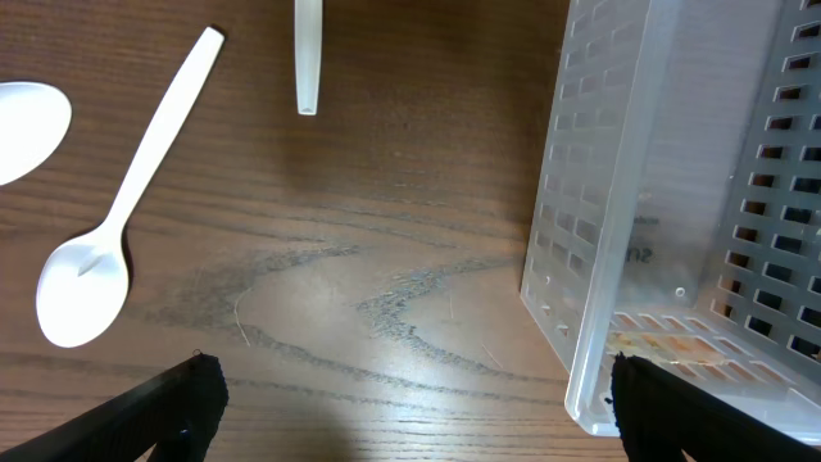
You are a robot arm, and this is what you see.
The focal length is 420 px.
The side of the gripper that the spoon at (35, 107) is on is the left.
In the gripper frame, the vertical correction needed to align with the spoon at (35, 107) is 4.2 centimetres up.
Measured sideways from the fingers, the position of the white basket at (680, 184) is 13.7 centimetres to the right.
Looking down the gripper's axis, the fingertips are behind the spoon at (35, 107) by 11.0 centimetres.
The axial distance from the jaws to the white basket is 13.1 centimetres.
